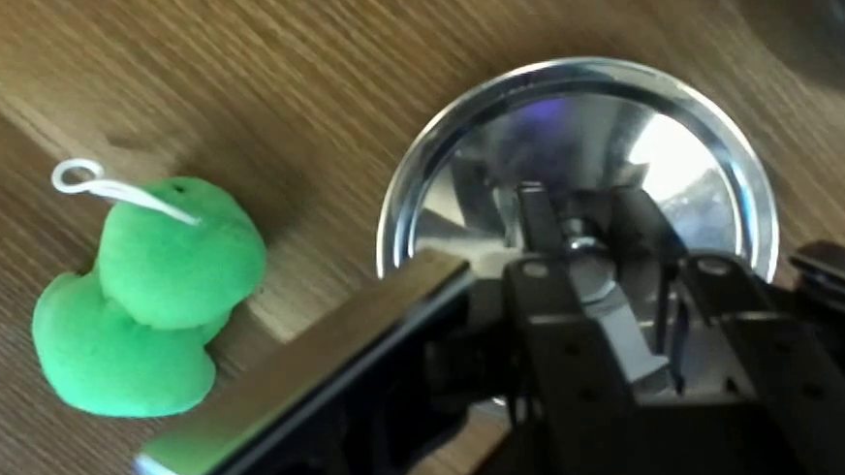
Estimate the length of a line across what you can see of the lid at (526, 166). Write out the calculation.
True span: about 9.1 cm
Endpoints: (399, 165), (762, 169)
Span in pixels = sqrt((762 - 399)^2 + (169 - 165)^2) = 363 px
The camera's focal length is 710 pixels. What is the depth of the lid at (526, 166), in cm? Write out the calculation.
Distance from the camera = focal length * true span / span in pixels = 710 * 9.1 / 363 = 17.8 cm
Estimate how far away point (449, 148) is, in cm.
17.8
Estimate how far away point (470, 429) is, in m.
0.122
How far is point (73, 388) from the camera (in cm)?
17.6
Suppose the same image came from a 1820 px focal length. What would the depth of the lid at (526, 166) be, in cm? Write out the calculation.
Distance from the camera = focal length * true span / span in pixels = 1820 * 9.1 / 363 = 45.6 cm
